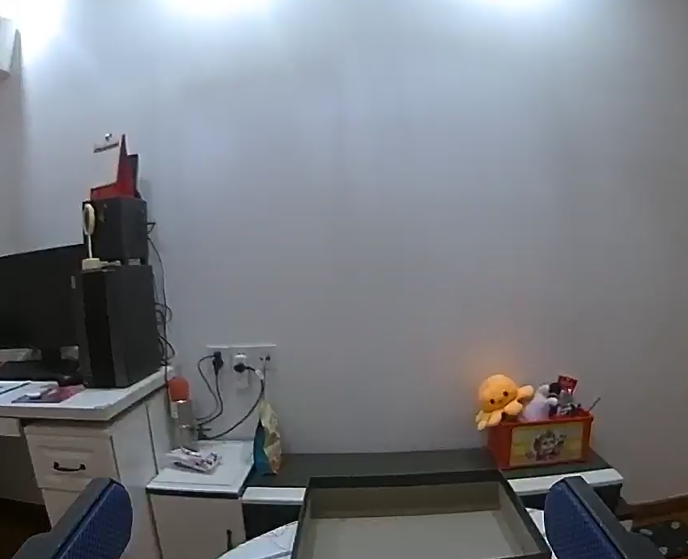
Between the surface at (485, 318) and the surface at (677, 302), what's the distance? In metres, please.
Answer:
Looks like 0.80 meters.
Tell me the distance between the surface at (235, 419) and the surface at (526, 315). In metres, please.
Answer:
~1.07 meters
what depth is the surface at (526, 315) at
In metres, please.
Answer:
About 1.63 meters.
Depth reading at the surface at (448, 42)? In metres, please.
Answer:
Close to 1.64 meters.
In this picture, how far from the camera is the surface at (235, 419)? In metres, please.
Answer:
1.66 meters or so.
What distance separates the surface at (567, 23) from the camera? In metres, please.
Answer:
1.62 meters.
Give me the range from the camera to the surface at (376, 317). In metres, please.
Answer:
Estimated at 1.65 meters.
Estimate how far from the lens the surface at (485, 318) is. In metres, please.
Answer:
Around 1.63 meters.
